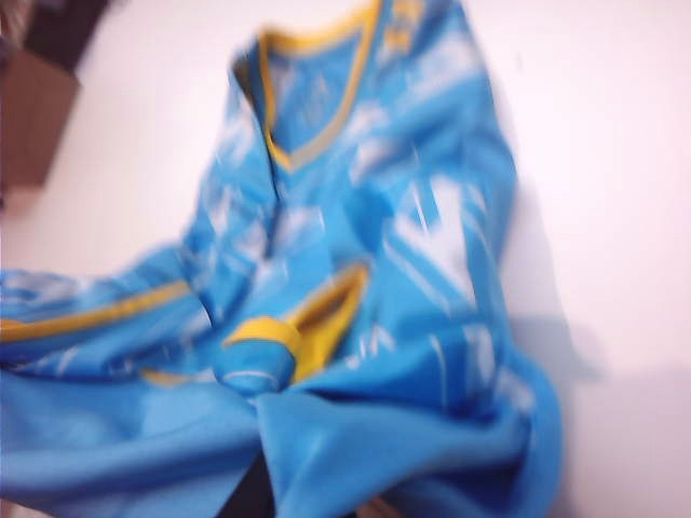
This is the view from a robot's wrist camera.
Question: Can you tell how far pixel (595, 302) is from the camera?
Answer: The camera is 0.220 metres from pixel (595, 302).

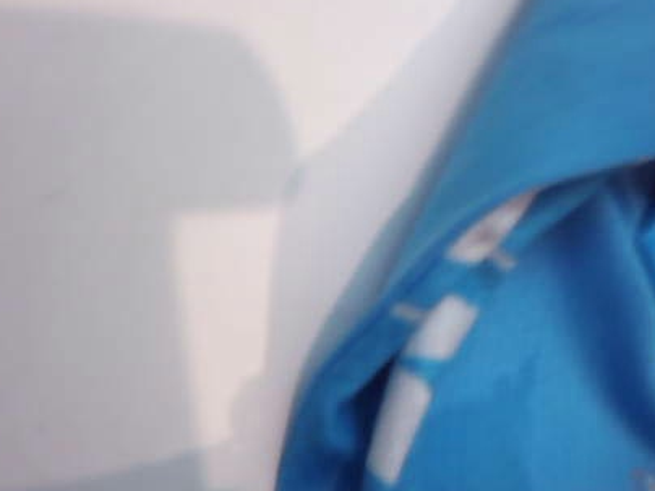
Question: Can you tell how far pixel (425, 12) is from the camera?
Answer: The camera is 0.135 metres from pixel (425, 12).

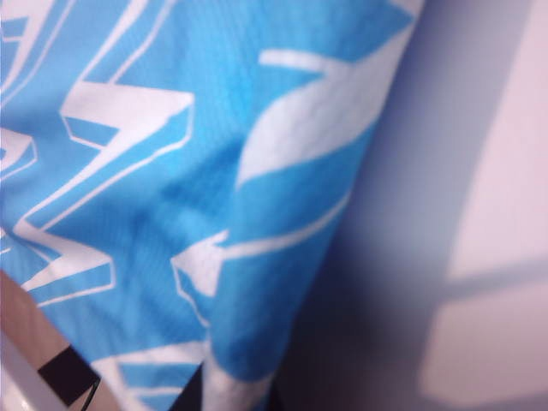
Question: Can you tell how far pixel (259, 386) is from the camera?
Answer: The camera is 0.080 metres from pixel (259, 386).

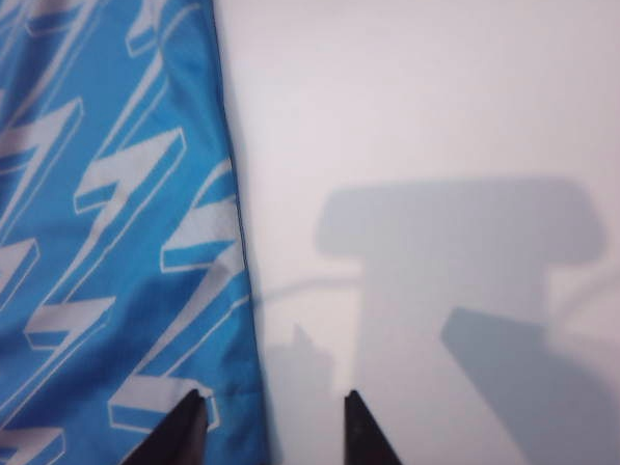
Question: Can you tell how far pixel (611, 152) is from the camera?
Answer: The camera is 0.120 metres from pixel (611, 152).

